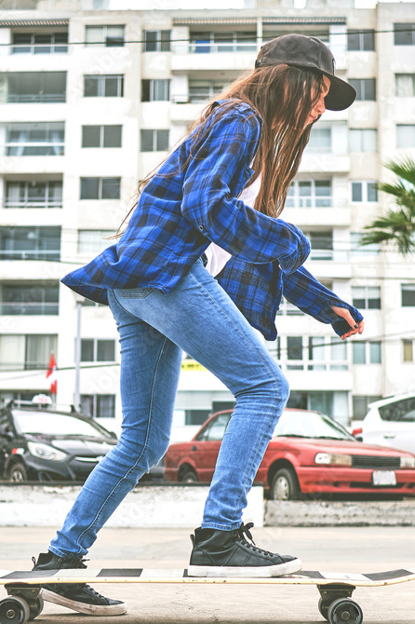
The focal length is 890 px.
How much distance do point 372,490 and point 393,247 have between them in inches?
1235

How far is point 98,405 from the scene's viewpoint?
40.2m

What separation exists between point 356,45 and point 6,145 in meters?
17.6

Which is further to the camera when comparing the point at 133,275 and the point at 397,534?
the point at 397,534

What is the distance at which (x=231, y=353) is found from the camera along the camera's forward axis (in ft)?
9.03

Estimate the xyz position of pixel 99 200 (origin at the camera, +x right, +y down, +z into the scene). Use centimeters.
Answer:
(-508, -519, 4220)

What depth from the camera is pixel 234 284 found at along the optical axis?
3.10 meters

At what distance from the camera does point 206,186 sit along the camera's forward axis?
2697 mm

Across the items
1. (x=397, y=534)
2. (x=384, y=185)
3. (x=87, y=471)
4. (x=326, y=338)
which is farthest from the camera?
(x=326, y=338)

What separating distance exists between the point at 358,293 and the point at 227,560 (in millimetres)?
39636

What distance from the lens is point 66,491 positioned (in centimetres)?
899

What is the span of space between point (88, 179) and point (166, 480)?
30.9 meters

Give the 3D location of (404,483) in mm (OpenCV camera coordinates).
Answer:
(2452, 2137, 11020)

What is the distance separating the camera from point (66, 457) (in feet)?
37.4

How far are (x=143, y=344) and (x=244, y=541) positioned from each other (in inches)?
28.7

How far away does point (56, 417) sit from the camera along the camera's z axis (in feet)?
41.0

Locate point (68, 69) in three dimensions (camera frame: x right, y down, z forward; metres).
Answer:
(-6.70, -11.65, 43.72)

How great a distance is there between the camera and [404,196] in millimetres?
18812

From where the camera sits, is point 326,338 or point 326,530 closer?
point 326,530

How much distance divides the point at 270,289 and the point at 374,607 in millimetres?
1236

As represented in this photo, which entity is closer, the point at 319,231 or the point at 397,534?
the point at 397,534

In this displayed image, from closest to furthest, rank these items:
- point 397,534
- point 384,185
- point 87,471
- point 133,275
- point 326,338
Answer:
point 133,275
point 397,534
point 87,471
point 384,185
point 326,338

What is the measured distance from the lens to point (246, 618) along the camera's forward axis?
285 cm
